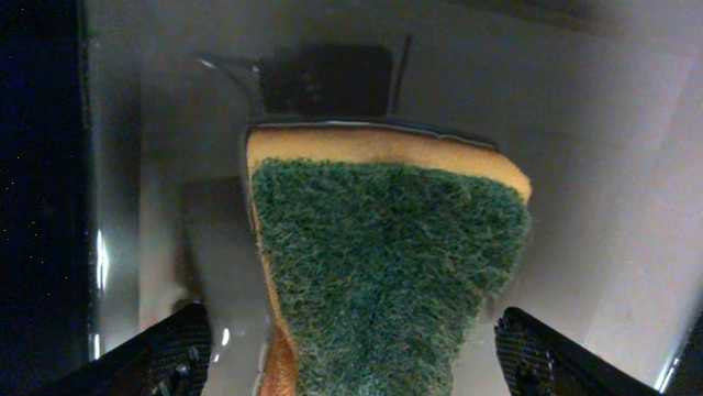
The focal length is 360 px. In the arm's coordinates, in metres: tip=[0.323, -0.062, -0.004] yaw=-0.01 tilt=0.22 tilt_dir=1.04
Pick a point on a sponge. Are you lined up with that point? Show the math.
Sponge: pixel (391, 218)
Where the gripper would land: (350, 324)
Error right in the image ≈ 0.007 m
Error up in the image ≈ 0.033 m
Image right, in the arm's axes = (cos(yaw), sin(yaw)) = (cos(-0.01), sin(-0.01)) = (1.000, -0.010)
Image up, in the arm's axes = (-sin(yaw), cos(yaw)) = (0.010, 1.000)
Move = error right × image right + error up × image up = 0.007 × (1.000, -0.010) + 0.033 × (0.010, 1.000) = (0.007, 0.033) m
Target = tip + move = (0.323, -0.062) + (0.007, 0.033) = (0.330, -0.029) m
Distance to move = √(0.007² + 0.033²) = 0.034 m
Lined up (within 0.02 m)? 0.034 ≥ 0.02, so no
